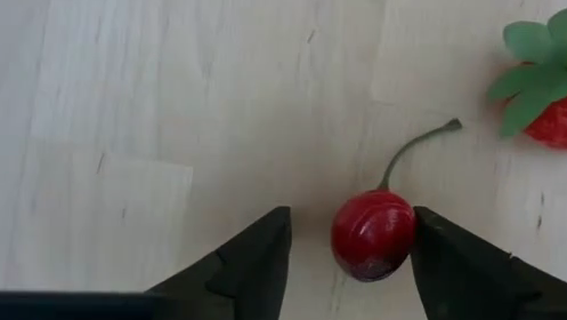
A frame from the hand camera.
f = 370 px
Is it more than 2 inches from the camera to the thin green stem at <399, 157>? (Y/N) Y
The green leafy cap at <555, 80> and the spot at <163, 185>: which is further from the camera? the spot at <163, 185>
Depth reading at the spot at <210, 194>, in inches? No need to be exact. around 4 inches
